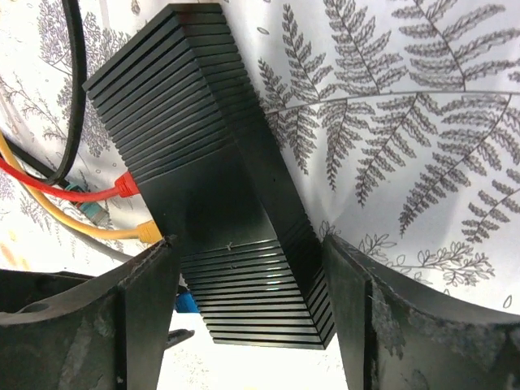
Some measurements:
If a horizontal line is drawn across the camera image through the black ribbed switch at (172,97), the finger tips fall below it.
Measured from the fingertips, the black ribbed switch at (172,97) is 66 millimeters away.
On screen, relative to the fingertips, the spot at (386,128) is higher.
